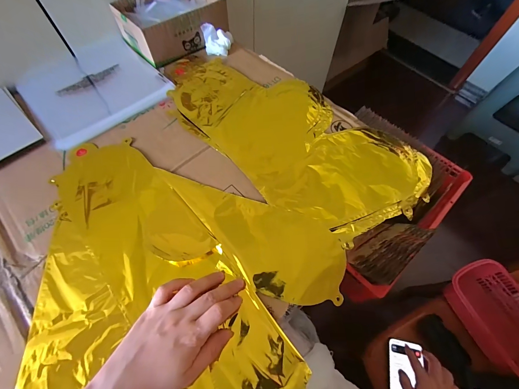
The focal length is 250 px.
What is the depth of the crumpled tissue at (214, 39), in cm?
49.8
